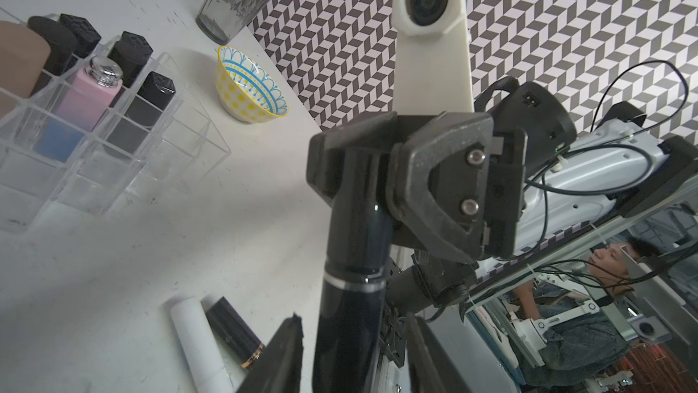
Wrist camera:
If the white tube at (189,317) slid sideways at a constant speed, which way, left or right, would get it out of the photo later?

right

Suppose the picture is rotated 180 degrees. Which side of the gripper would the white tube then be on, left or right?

right

